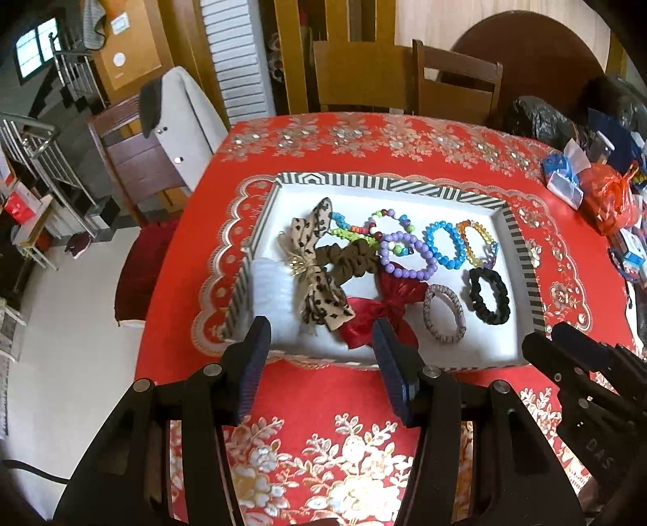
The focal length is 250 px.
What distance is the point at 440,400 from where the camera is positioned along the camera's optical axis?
0.061 m

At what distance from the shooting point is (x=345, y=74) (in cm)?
71.1

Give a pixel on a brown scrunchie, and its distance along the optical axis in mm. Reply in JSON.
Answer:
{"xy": [347, 255], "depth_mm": 262}

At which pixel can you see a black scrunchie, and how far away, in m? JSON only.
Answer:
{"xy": [487, 295], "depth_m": 0.242}

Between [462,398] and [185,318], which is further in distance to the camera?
[185,318]

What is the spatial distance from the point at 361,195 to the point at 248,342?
276 mm

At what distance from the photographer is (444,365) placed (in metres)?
0.208

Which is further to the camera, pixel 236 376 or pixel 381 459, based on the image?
pixel 381 459

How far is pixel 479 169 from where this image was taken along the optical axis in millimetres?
374

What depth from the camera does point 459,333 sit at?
219 mm

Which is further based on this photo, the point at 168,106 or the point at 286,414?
the point at 168,106

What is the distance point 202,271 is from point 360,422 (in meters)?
0.244

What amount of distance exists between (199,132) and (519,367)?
905 millimetres

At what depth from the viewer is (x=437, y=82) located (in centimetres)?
63.1

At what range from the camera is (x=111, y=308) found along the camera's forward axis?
3.559 feet

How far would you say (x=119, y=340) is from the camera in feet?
3.220

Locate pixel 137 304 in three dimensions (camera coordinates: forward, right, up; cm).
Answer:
(61.3, -56.7, -12.2)

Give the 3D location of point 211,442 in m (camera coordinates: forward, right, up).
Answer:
(0.046, -0.027, -0.045)

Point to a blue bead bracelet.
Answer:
(442, 244)

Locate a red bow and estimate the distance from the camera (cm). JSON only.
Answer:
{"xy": [380, 311], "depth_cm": 22.2}

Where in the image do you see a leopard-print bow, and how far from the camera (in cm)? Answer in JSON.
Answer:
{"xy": [313, 259], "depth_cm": 25.1}

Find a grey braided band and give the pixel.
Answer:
[444,313]

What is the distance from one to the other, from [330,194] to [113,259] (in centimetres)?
172.8
